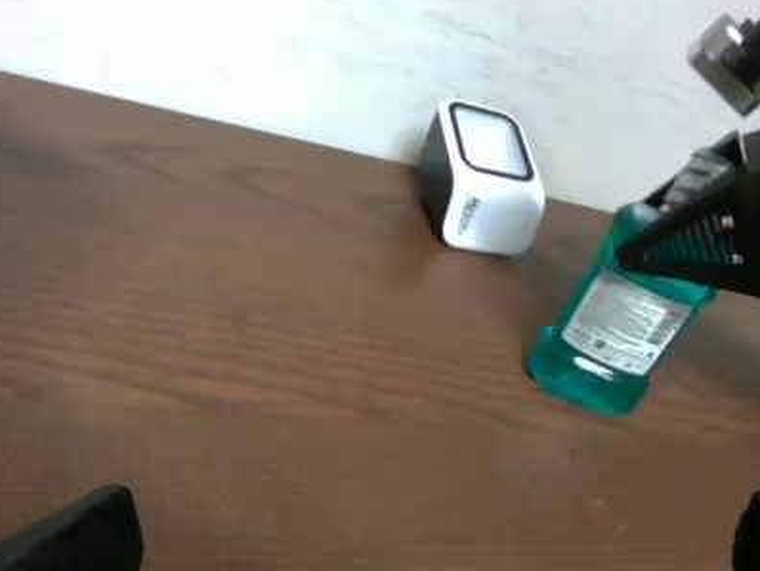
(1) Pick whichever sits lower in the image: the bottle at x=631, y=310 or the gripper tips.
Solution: the gripper tips
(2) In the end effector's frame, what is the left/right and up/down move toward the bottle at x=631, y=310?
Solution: 11.3 centimetres to the right; 8.7 centimetres down
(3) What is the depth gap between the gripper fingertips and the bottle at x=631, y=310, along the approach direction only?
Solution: about 24.7 centimetres
